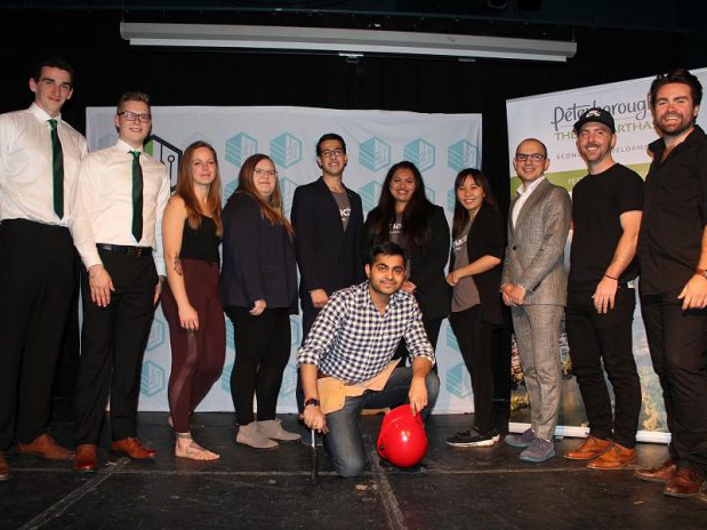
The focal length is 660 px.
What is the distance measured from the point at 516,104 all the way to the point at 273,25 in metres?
1.92

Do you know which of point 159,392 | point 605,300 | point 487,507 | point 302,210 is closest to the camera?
point 487,507

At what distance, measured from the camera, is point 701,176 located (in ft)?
9.21

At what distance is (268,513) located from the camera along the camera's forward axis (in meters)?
2.54

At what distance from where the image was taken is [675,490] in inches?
109

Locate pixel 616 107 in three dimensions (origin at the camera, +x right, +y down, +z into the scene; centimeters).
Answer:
(166, -100, 418)

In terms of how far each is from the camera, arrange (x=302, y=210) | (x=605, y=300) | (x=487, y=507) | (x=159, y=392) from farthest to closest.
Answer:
(x=159, y=392) > (x=302, y=210) > (x=605, y=300) > (x=487, y=507)

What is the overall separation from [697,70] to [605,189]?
1.14m

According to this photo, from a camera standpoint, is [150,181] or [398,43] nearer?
[150,181]

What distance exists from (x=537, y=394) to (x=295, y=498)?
153 cm

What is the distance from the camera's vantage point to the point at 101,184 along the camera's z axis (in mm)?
3211

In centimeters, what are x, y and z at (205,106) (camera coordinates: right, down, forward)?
(-113, -120, 499)

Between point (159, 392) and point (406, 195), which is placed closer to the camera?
point (406, 195)

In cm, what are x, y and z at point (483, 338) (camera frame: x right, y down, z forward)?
(75, 43, 381)

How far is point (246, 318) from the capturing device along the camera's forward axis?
11.9ft

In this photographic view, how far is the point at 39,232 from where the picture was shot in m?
3.12

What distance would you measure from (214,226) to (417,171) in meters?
1.32

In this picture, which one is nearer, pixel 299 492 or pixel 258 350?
pixel 299 492

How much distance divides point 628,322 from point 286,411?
102 inches

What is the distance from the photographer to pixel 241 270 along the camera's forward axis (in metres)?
3.61

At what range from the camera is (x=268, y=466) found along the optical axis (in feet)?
10.7

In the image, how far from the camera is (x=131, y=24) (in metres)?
4.71

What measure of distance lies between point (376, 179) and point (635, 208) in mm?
2284
